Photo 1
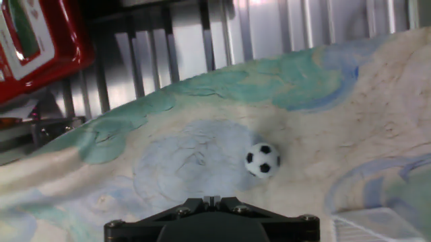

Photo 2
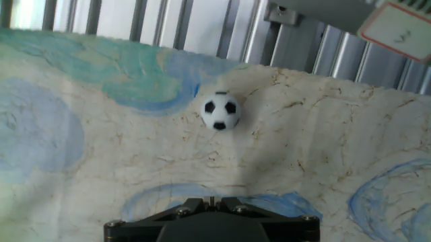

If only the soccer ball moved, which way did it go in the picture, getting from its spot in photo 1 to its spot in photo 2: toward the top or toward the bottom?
toward the top
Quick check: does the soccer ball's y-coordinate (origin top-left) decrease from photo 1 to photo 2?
yes
